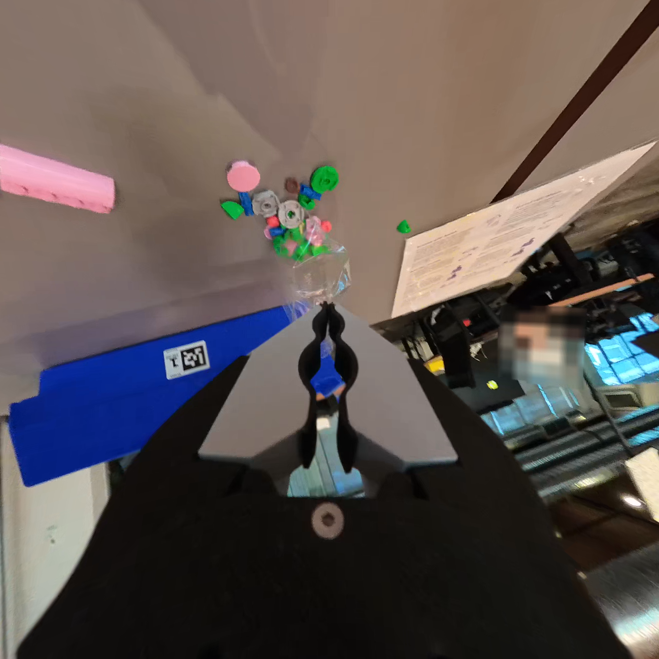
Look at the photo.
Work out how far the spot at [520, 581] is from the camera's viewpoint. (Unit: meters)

0.043 m

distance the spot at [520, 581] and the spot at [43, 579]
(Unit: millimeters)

3885 mm

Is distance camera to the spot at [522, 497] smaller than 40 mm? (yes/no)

No

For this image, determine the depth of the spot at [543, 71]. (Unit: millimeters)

139 mm

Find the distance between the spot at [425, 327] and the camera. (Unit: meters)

4.115 m

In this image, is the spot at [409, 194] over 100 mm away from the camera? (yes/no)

Yes

